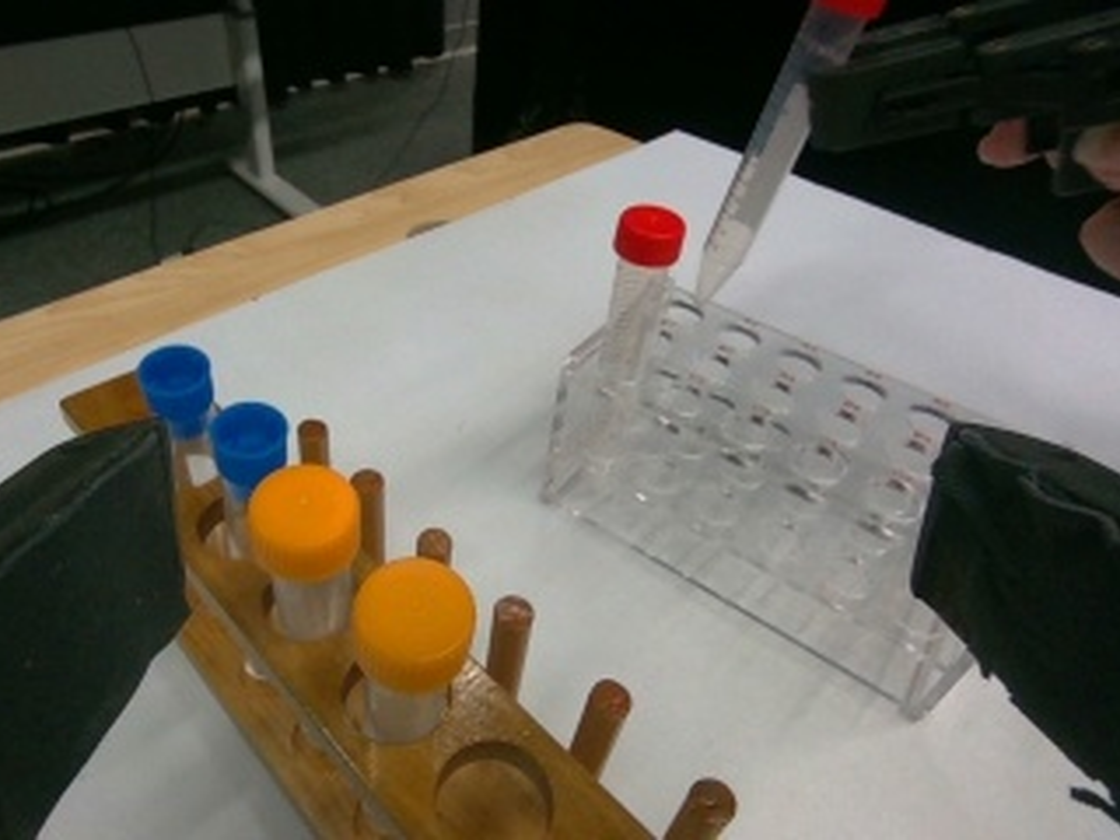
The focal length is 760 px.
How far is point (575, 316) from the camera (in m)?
0.420
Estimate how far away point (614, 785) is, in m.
0.231
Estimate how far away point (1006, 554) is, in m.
0.075
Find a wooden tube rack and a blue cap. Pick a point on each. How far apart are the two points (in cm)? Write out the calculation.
Wooden tube rack: at (488, 778), depth ≈ 15.2 cm
Blue cap: at (250, 428), depth ≈ 16.5 cm
Gap across the image ≈ 8.7 cm
Depth gap = 16.5 - 15.2 = 1.3 cm
Straight-line distance = sqrt(gap across the image^2 + depth gap^2) = sqrt(8.7^2 + 1.3^2) = 8.8 cm
